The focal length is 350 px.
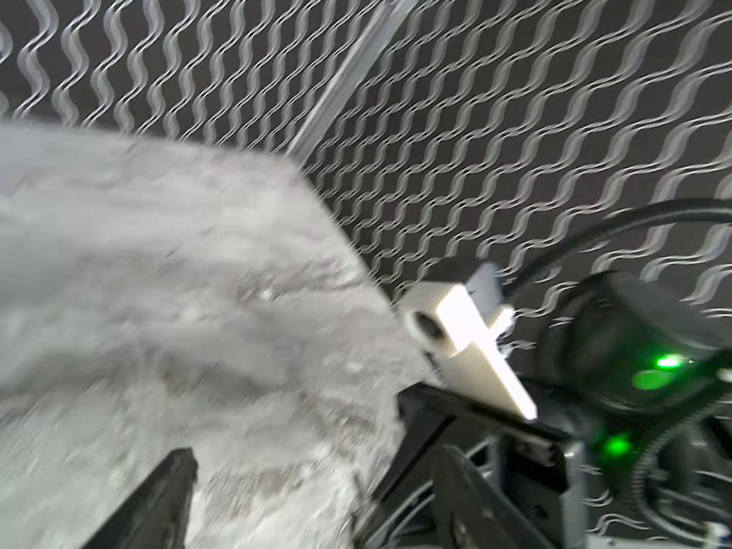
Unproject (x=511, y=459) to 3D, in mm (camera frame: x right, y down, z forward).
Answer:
(74, 91, 199)

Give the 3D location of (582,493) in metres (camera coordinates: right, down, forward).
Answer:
(0.101, 0.097, 0.186)

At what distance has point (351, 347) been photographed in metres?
0.59

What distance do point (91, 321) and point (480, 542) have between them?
1.303ft

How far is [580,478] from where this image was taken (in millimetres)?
185

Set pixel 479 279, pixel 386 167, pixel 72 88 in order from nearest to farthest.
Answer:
pixel 479 279 → pixel 72 88 → pixel 386 167

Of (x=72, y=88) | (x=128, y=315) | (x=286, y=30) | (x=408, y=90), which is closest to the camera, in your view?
(x=128, y=315)

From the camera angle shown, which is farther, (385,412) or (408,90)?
(408,90)

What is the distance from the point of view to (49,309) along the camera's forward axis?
30.6 centimetres

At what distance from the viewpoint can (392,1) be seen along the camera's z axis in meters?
0.68

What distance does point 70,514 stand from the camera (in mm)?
248

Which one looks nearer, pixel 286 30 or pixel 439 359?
pixel 439 359

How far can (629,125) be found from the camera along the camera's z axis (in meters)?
0.56

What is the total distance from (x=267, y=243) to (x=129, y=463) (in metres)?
0.37

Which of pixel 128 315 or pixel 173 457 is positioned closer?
pixel 173 457

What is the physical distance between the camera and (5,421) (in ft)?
0.81

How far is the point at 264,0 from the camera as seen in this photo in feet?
1.75

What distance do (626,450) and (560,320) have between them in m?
0.08

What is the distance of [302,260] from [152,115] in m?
0.35

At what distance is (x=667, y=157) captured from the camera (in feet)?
1.77

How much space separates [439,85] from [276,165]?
363 mm

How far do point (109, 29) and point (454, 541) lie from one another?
616 mm

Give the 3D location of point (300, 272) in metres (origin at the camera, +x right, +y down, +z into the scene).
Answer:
(-0.119, -0.004, 0.612)
